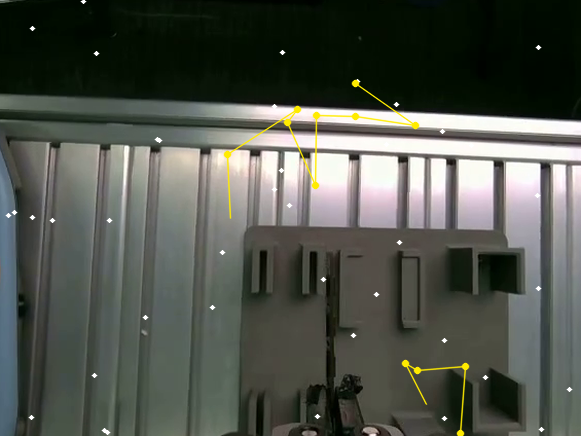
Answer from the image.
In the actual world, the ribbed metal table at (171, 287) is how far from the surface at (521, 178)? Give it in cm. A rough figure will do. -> 29
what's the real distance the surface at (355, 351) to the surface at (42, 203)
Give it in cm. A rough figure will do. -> 27
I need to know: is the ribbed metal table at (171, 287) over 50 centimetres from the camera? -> Nope.
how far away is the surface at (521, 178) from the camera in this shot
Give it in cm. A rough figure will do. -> 33
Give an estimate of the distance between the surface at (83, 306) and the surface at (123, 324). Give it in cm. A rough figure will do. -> 3
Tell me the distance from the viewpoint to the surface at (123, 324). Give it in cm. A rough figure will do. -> 31
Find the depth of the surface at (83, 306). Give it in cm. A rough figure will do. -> 32
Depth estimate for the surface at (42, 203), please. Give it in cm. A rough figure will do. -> 32
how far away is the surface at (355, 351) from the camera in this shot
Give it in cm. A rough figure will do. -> 31
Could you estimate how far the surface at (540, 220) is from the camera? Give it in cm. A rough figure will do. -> 32
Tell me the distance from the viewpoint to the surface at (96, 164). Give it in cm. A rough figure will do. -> 32
